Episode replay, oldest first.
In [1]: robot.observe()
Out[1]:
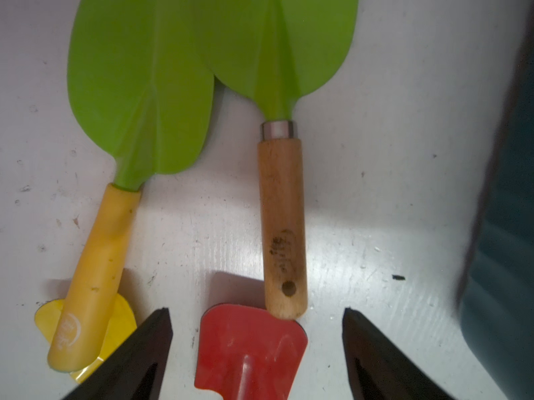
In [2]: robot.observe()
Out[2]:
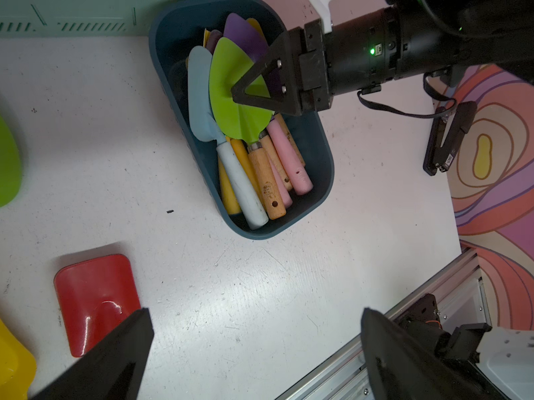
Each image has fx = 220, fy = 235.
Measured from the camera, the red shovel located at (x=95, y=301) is 8.6 in away.
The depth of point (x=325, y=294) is 14.6 in.
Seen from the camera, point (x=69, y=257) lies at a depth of 8.6 in.
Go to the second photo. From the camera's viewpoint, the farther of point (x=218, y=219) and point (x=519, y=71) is point (x=218, y=219).
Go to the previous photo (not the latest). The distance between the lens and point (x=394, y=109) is 4.5 in.
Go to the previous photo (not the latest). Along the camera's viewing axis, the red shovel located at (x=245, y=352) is 5.7 in out.
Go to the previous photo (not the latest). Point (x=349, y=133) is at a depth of 4.6 in.
